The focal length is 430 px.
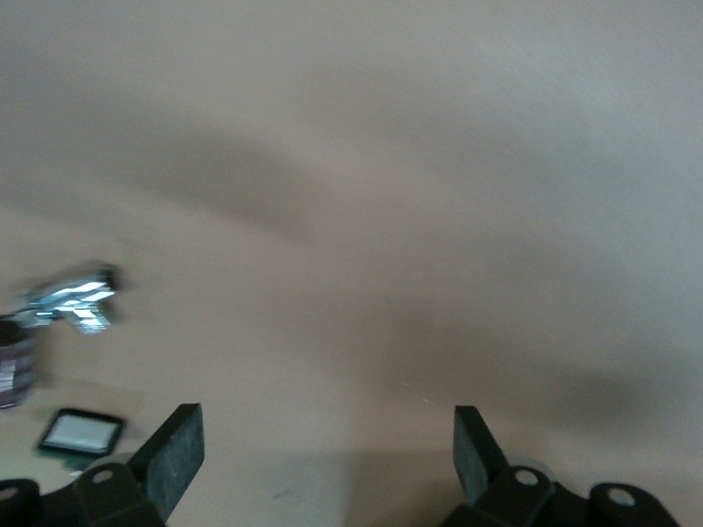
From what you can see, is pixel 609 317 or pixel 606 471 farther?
pixel 606 471

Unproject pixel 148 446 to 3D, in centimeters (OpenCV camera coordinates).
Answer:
(-5.8, 5.0, 11.9)

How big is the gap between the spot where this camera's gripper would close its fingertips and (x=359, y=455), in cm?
23.7

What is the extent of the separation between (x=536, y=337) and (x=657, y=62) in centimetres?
18.8

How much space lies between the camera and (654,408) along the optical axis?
36.9 cm

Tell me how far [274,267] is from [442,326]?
12.7 centimetres

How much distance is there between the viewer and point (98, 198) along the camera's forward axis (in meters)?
0.243

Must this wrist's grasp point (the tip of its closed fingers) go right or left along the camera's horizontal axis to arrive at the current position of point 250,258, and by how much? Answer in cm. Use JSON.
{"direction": "left", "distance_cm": 5.5}

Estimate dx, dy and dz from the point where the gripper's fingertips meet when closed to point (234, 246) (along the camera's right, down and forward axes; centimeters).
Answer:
(-6.4, -7.6, 10.0)

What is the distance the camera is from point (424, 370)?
1.077 feet

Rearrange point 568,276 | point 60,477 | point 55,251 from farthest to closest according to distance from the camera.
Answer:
point 60,477 → point 568,276 → point 55,251

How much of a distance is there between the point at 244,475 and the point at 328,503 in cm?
9.1

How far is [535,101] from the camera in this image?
0.229 m

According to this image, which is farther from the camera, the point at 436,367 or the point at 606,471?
the point at 606,471

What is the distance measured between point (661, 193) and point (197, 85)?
27.9cm

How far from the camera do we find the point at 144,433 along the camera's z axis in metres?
0.347

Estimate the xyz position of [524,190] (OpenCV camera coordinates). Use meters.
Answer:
(0.102, -0.047, 0.256)

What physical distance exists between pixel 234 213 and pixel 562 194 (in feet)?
0.654

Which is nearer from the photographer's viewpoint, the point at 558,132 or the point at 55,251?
the point at 558,132

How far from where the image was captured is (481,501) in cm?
9.2

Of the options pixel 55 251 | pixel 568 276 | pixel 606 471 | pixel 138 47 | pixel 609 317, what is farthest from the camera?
pixel 606 471

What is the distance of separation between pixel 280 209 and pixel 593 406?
1.027 ft

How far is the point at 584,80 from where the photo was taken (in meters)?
0.225

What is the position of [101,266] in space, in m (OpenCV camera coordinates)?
(-0.159, -0.001, 0.265)

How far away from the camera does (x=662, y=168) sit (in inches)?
9.99

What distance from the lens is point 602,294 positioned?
0.985 ft

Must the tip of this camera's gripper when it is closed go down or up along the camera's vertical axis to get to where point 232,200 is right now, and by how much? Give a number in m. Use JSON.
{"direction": "up", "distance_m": 0.102}
